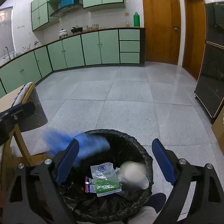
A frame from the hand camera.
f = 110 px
From where this photo was taken, how far away is the trash bin at pixel <139, 153>, in cm? Roughly is fine. Answer in a sentence.
Answer:
From the viewpoint of this photo, the trash bin at pixel <139, 153> is 31 cm away.
how far away is the point at <53, 161> from the camera in this shot
I need it in cm. Roughly is fine. Answer in a sentence.
Answer:
The distance between the lens and the point at <53, 161> is 7 cm.
Give me the range from the camera to the point at <138, 24>. I need it in cm. Roughly is fine. Answer in a sentence.
Answer:
The depth of the point at <138, 24> is 139 cm.
Depth of the point at <128, 117> from the viewer, in cm? Roughly is fine. Answer in a sentence.
Answer:
From where the picture was taken, the point at <128, 117> is about 86 cm away.
I need to know: is the point at <189, 98> over 50 cm from the camera? (Y/N)
Answer:
Y
Which one is closer to the lens, the point at <50, 43> or the point at <176, 83>, in this image? Answer in a sentence.
Answer:
Of the two, the point at <50, 43> and the point at <176, 83>, the one nearest the camera is the point at <176, 83>.
From where this photo was taken, how far away is the point at <128, 69>, in cm? Roughly is fine. Answer in a sentence.
Answer:
The image puts the point at <128, 69> at a depth of 168 cm.
